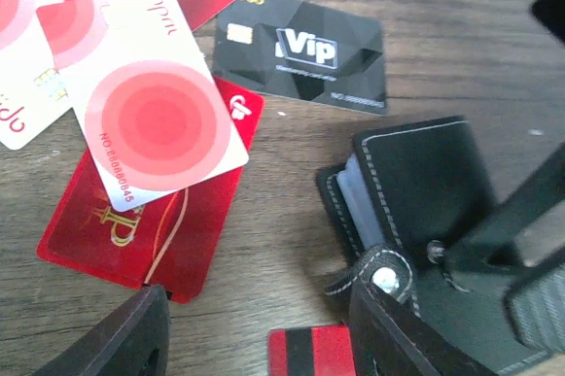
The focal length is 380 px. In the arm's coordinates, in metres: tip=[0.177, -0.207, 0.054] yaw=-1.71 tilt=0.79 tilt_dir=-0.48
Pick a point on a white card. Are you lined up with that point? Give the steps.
White card: pixel (159, 131)
Going straight down, the gripper lands at: (220, 302)
Error right in the picture ≈ -0.025 m
Error up in the picture ≈ 0.062 m
Picture right, in the arm's axes = (cos(yaw), sin(yaw)) = (cos(-1.71), sin(-1.71)) = (-0.139, -0.990)
Picture up, in the arm's axes = (-sin(yaw), cos(yaw)) = (0.990, -0.139)
Move = error right · picture right + error up · picture up = -0.025 · (-0.139, -0.990) + 0.062 · (0.990, -0.139) = (0.065, 0.016) m
New position = tip + move = (0.177, -0.207) + (0.065, 0.016) = (0.242, -0.191) m
Distance to move = √(0.065² + 0.016²) = 0.067 m
Lined up (within 0.02 m)? 0.067 ≥ 0.02, so no
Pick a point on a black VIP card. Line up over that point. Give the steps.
Black VIP card: pixel (280, 45)
Going straight down, the gripper lands at: (220, 302)
Error right in the picture ≈ 0.025 m
Error up in the picture ≈ 0.111 m
Picture right, in the arm's axes = (cos(yaw), sin(yaw)) = (cos(-1.71), sin(-1.71)) = (-0.139, -0.990)
Picture up, in the arm's axes = (-sin(yaw), cos(yaw)) = (0.990, -0.139)
Move = error right · picture right + error up · picture up = 0.025 · (-0.139, -0.990) + 0.111 · (0.990, -0.139) = (0.106, -0.040) m
New position = tip + move = (0.177, -0.207) + (0.106, -0.040) = (0.283, -0.247) m
Distance to move = √(0.106² + (-0.040)²) = 0.113 m
Lined up already (within 0.02 m)? 0.113 ≥ 0.02, so no
